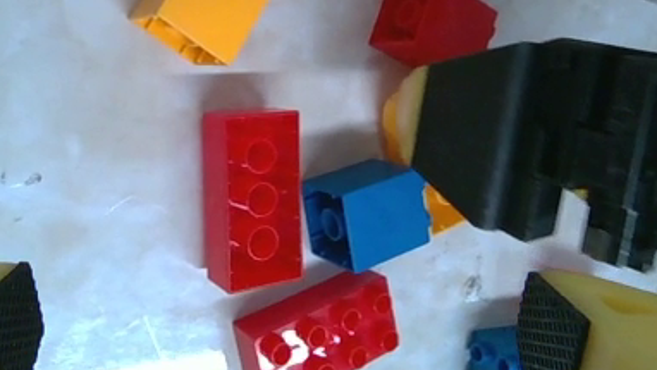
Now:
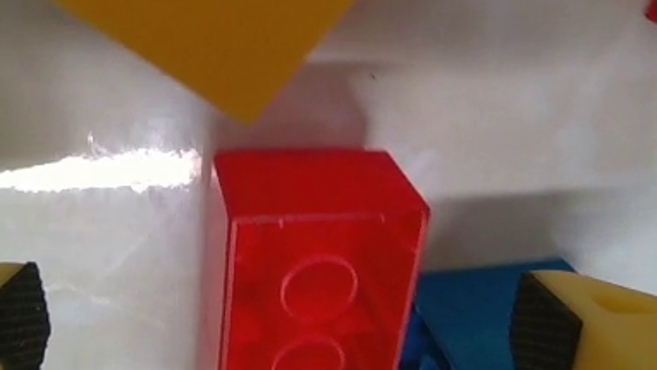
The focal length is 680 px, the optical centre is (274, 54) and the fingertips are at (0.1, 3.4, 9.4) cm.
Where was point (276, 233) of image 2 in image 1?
[240, 124]
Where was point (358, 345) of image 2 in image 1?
[282, 187]
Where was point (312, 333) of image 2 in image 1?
[261, 180]
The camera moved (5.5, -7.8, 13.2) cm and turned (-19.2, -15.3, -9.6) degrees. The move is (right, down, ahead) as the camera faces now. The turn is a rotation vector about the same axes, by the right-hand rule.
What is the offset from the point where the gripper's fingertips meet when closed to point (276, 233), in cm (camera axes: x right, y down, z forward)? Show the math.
Match in image 1: (240, 124)
Lens distortion: small
Corrected for the turn = (240, 124) rotated by (19.2, 15.3, 9.6) degrees = (434, -99)
Disparity in y = -99 - 233 = -332 px
Pixels from centre = -99 - 54 = -153 px
Depth = (focal length * move down - pixels from centre * move ahead) / disparity = (680 * (-7.8) - (-153) * 13.2) / (-332) = (-5304 - (-2019.6)) / (-332) = -3284.4 / (-332) = 9.9 cm
Right of the camera = (x - centre x) * depth / focal length = (276 - 274) * 9.9 / 680 = 0.0 cm
Down from the camera = (y - centre y) * depth / focal length = (233 - 54) * 9.9 / 680 = 2.6 cm
Offset = (right, down, depth) - fingertips = (0.0, 2.6, 9.9) - (0.1, 3.4, 9.4) = (-0.1, -0.8, 0.5) cm
Is that point where the fingertips would close? maybe
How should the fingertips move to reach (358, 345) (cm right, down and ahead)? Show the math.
Match in image 1: (282, 187)
Lens distortion: small
Corrected for the turn = (282, 187) rotated by (19.2, 15.3, 9.6) degrees = (465, -28)
Disparity in y = -28 - 345 = -373 px
Pixels from centre = -28 - 54 = -82 px
Depth = (focal length * move down - pixels from centre * move ahead) / disparity = (680 * (-7.8) - (-82) * 13.2) / (-373) = (-5304 - (-1082.4)) / (-373) = -4221.6 / (-373) = 11.3 cm
Right of the camera = (x - centre x) * depth / focal length = (358 - 274) * 11.3 / 680 = 1.4 cm
Down from the camera = (y - centre y) * depth / focal length = (345 - 54) * 11.3 / 680 = 4.8 cm
Offset = (right, down, depth) - fingertips = (1.4, 4.8, 11.3) - (0.1, 3.4, 9.4) = (1.3, 1.4, 1.9) cm
Is that point where the fingertips would close? no
